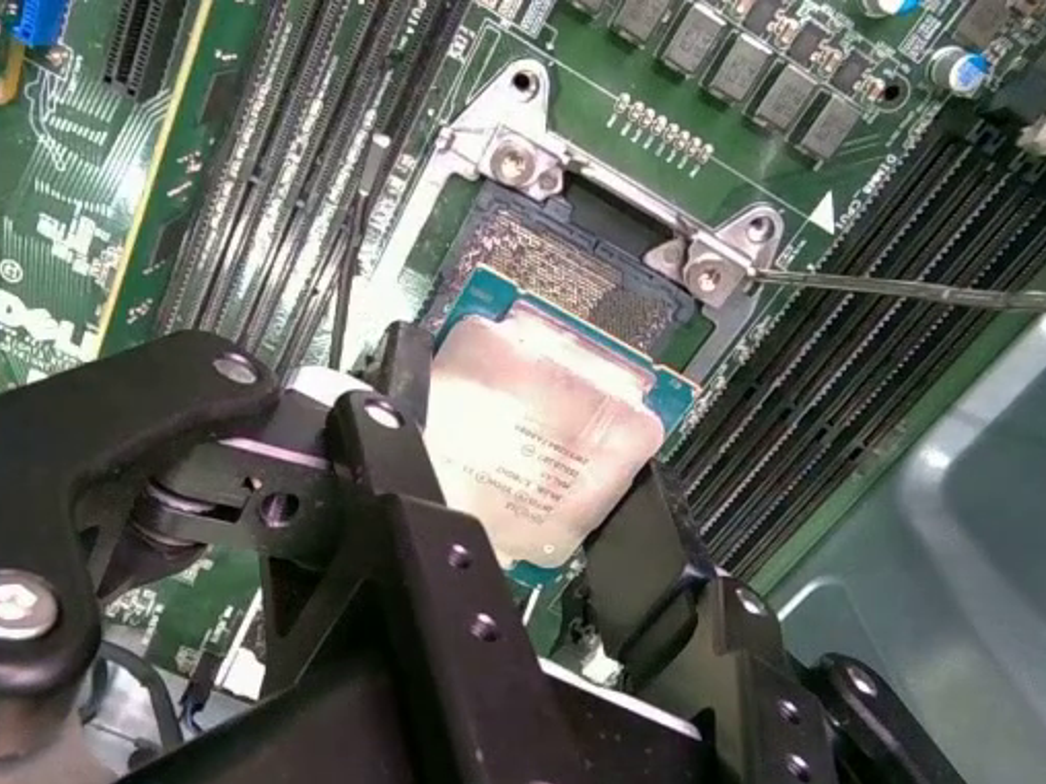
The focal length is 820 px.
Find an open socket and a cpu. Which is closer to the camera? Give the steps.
Open socket: pixel (583, 258), depth ≈ 17.1 cm
Cpu: pixel (550, 447), depth ≈ 14.5 cm
Comparison: 14.5 < 17.1
Closer to the camera: cpu
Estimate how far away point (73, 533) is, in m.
0.07
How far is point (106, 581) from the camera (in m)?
0.10
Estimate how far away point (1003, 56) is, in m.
0.15
